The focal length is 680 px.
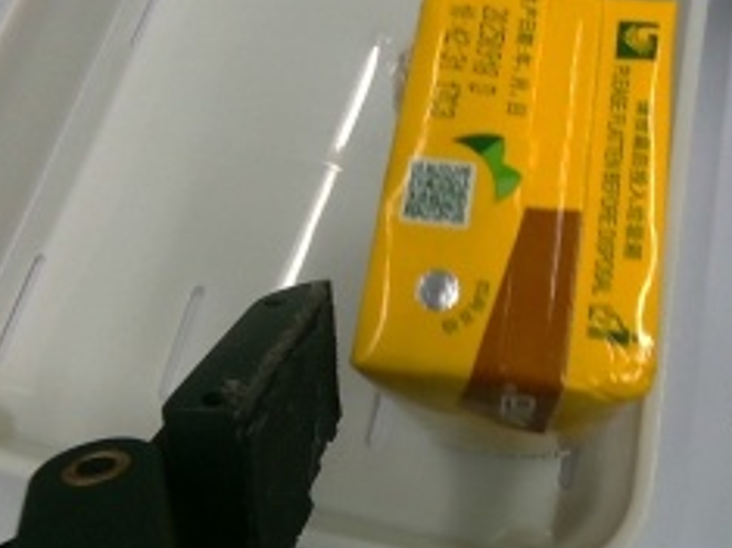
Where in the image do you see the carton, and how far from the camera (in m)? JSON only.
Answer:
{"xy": [518, 194], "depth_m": 0.093}

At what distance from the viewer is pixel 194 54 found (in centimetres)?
25.2

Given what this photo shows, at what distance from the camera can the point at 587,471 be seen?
6.68 inches

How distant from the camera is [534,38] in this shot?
0.329 feet

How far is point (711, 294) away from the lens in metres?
0.187

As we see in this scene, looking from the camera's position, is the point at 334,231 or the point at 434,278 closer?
the point at 434,278

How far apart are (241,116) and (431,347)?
6.73 inches

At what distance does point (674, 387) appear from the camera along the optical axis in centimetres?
18.1

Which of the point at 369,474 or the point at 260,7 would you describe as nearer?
the point at 369,474

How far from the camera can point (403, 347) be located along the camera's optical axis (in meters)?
0.090

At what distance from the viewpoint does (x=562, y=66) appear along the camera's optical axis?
9.8 cm

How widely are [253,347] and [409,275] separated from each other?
2.3 cm

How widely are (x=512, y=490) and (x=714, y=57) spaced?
156 millimetres

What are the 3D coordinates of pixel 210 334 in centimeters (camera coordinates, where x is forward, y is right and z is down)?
(21.5, -4.6, 1.9)

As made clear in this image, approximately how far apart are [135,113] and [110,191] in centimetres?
2.9

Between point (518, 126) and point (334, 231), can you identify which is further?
point (334, 231)

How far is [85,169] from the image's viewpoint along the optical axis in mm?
245

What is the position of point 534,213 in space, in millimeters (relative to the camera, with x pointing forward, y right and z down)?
(91, 23, -8)
